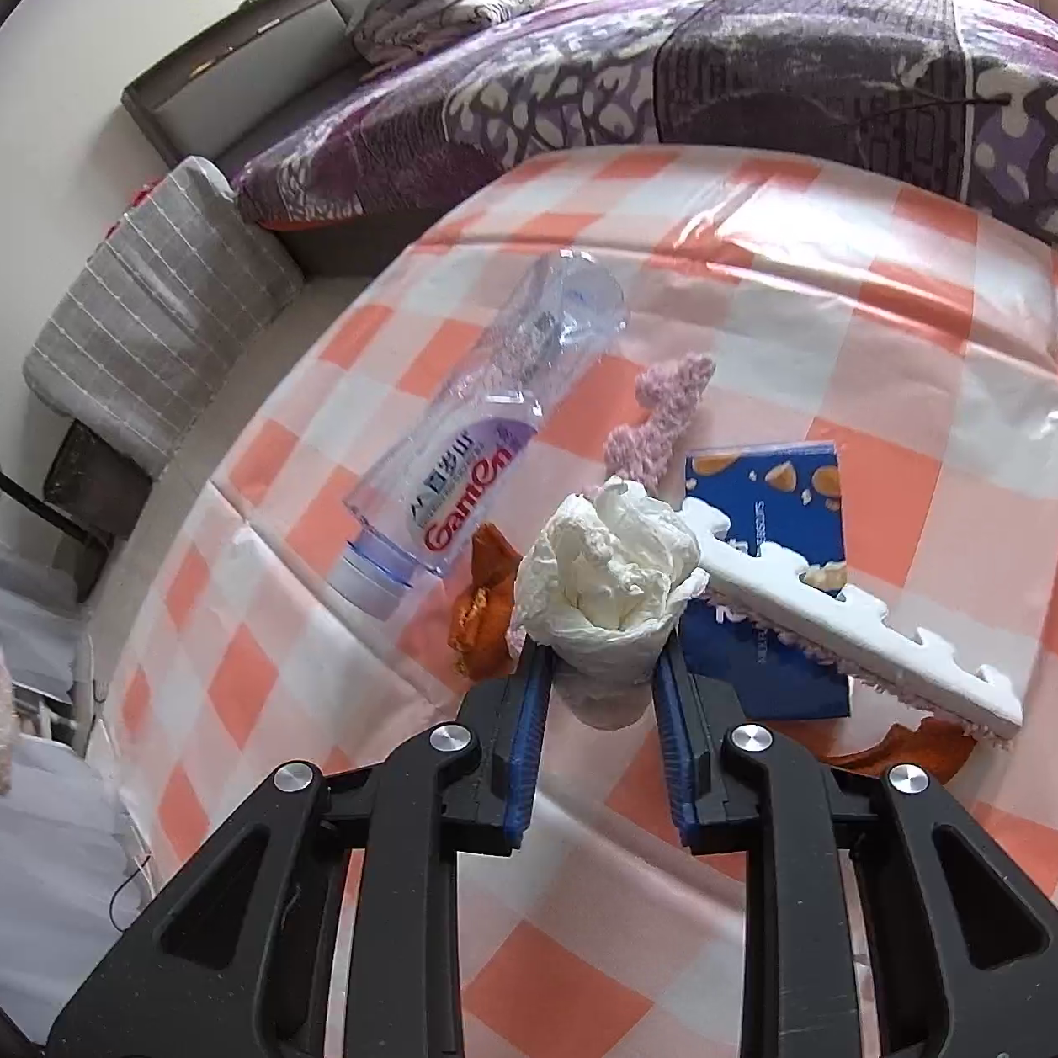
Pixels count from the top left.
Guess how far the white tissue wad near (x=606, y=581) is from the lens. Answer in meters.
0.103
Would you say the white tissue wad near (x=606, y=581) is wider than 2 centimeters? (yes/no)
yes
